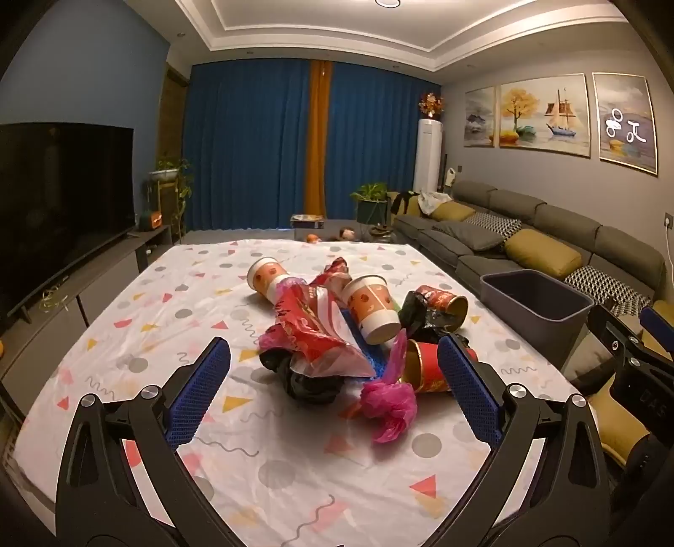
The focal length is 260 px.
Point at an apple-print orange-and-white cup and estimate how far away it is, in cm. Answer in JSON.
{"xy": [368, 301], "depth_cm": 34.5}
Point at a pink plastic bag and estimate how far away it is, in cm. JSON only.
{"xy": [389, 399], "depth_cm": 22.1}
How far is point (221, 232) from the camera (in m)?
3.144
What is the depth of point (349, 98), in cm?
291.3
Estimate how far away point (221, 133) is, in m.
2.790
